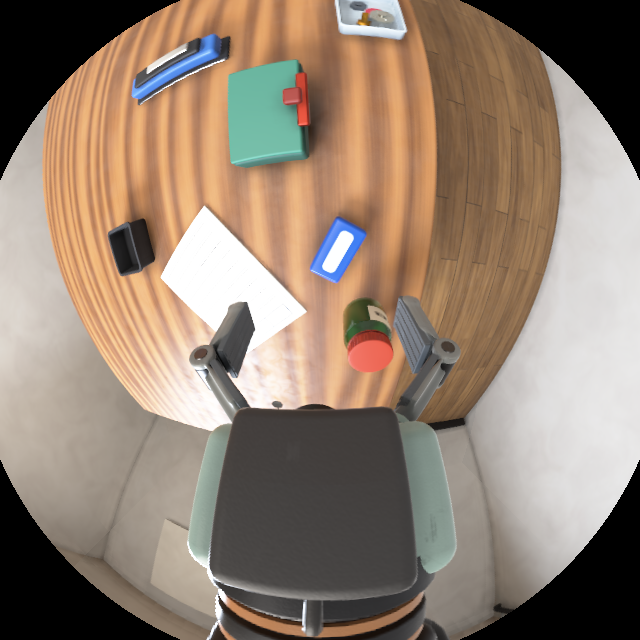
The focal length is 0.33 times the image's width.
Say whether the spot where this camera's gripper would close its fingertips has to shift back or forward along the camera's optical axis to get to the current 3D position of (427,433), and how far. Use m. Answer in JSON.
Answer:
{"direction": "back", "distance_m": 0.089}

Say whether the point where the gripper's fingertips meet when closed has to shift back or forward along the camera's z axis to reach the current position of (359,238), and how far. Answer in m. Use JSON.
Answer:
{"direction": "forward", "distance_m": 0.117}

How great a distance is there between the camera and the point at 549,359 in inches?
33.13

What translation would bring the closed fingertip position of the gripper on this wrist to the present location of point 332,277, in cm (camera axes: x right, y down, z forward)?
(1.5, -5.4, 15.1)

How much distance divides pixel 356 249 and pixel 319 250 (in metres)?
0.049

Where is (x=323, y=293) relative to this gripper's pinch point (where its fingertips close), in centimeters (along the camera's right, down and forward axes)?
(0.3, -3.7, 19.3)

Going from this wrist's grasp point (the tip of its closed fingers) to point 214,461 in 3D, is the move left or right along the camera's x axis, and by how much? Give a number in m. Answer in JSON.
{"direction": "left", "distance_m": 0.031}

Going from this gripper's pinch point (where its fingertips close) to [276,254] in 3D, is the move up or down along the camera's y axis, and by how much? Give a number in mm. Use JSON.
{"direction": "up", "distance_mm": 92}

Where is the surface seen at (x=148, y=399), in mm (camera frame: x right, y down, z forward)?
(-753, 349, 661)

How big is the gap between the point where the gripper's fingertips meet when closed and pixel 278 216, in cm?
19.8

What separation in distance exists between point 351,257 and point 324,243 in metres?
0.040

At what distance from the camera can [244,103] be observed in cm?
13.5

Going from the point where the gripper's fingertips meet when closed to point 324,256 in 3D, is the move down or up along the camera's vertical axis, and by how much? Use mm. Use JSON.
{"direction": "up", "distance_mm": 79}

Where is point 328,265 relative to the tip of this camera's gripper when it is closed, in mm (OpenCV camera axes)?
(9, -69, 141)

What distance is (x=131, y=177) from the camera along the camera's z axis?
207 millimetres

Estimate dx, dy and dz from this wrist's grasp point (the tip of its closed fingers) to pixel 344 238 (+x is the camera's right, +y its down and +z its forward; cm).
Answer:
(2.9, -9.9, 11.8)

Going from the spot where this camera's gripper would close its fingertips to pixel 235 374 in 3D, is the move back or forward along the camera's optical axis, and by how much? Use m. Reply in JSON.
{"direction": "back", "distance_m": 0.027}

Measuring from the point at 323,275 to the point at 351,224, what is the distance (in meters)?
0.080

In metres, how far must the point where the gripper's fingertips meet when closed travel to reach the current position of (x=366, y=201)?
0.196

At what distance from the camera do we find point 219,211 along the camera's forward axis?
10.21 inches
